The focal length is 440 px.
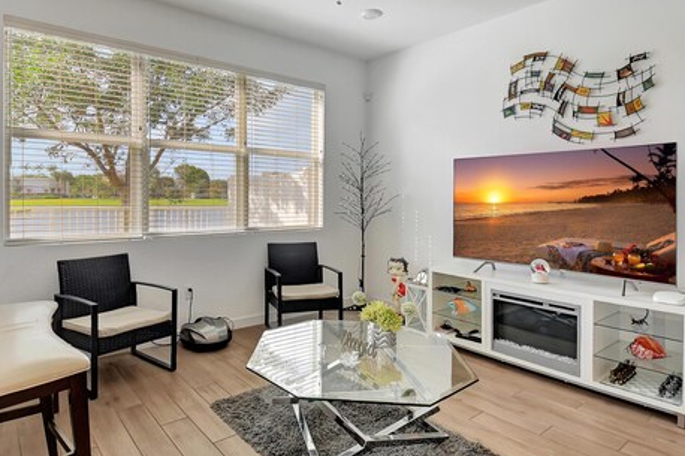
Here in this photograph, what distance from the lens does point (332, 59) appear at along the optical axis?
180 inches

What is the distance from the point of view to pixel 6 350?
5.10 ft

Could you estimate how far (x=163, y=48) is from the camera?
10.9 feet

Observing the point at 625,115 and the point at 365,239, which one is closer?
the point at 625,115

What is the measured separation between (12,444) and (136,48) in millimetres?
2694

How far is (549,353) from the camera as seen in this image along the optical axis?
10.4 feet

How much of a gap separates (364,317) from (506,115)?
2.31m

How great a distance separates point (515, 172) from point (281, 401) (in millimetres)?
2452

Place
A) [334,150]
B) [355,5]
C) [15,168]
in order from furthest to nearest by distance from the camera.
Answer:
1. [334,150]
2. [355,5]
3. [15,168]

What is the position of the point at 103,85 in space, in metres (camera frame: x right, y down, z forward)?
(-1.80, -1.07, 3.09)

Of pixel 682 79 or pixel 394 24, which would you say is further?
pixel 394 24

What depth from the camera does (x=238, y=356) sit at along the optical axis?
11.1 feet

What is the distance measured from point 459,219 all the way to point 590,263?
1.06 metres

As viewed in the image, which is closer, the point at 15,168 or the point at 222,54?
the point at 15,168

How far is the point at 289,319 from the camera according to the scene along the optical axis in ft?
14.2

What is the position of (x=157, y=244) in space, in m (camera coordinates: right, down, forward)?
(-1.49, 0.13, 3.44)

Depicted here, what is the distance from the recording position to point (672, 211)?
9.57 ft

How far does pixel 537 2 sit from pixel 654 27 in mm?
835

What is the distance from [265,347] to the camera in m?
2.52

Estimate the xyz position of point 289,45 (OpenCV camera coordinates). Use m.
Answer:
(-0.53, -1.81, 4.18)

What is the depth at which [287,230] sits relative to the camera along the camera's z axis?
14.2 feet

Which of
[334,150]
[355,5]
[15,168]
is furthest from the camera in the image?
[334,150]

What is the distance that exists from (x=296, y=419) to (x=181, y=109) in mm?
2544
